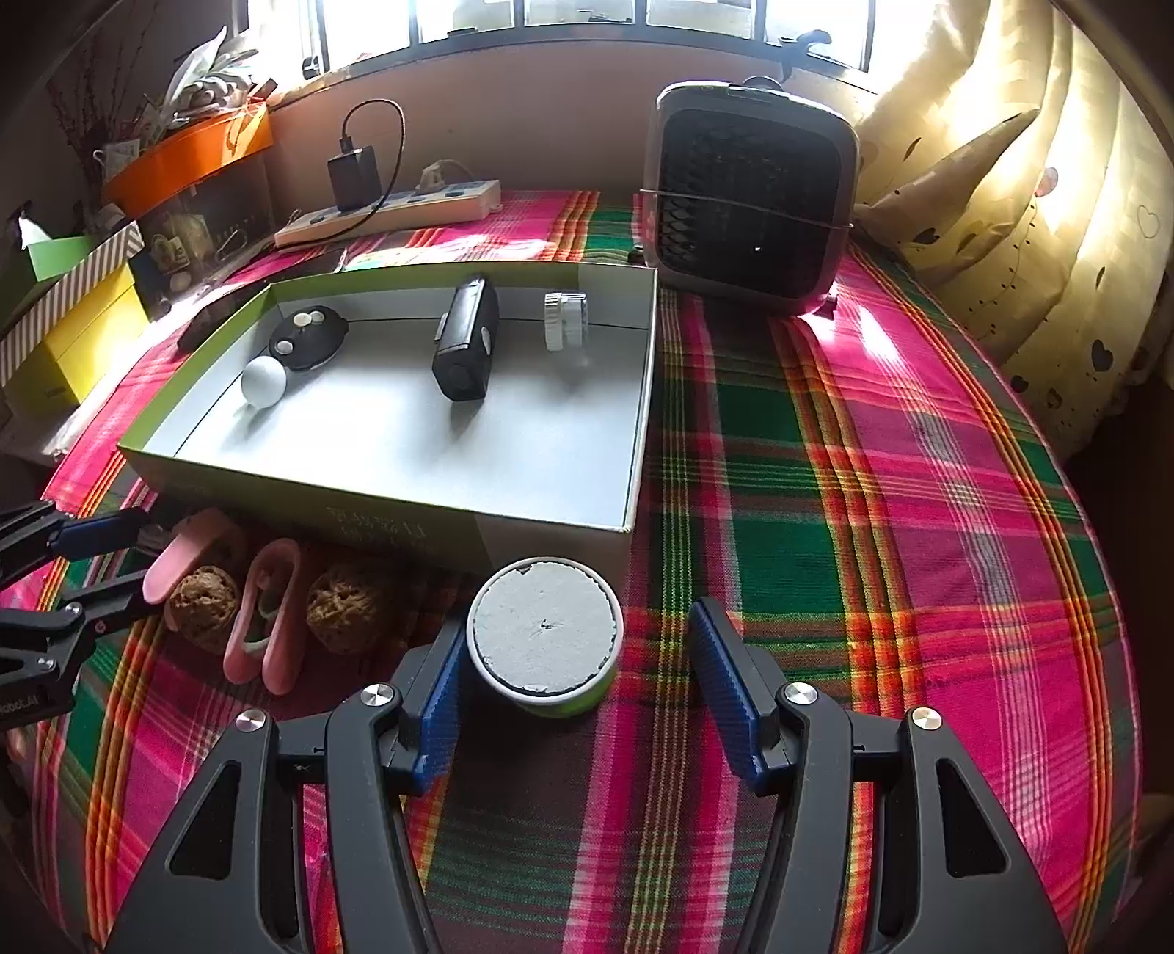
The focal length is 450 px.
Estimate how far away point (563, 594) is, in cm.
9.7
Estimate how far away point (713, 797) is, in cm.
9.4
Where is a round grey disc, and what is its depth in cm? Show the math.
Position in the image: (544, 624)
Opposite edges: (482, 660), (608, 597)
Apparent span = √((608 − 482)² + (660 − 597)²) = 141 px
Real span ≈ 3.0 cm
Distance from the camera = focal length × real span ÷ apparent span = 450 × 3.0 ÷ 141 = 9.6 cm
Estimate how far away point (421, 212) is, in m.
0.35
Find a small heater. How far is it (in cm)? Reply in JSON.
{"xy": [748, 170], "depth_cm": 17.5}
